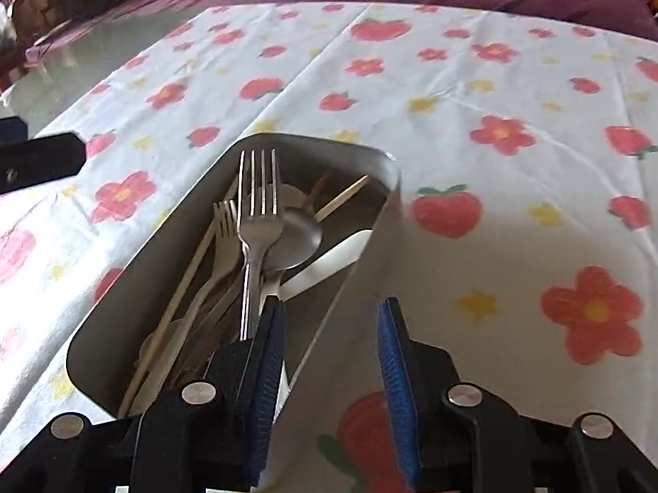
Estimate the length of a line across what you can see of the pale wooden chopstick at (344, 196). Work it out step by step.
Real size ≈ 4.5 cm
Edges: (316, 220), (368, 176)
Size in the image = √((368 − 316)² + (220 − 176)²) = 68 px
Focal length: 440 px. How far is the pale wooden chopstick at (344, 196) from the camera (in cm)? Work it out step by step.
Depth = focal length × real size ÷ size in the image = 440 × 4.5 ÷ 68 = 29.1 cm
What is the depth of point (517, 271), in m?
0.254
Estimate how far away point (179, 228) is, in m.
0.260
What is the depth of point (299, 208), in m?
0.281
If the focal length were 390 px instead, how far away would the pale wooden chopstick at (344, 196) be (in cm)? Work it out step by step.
Depth = focal length × real size ÷ size in the image = 390 × 4.5 ÷ 68 = 25.8 cm
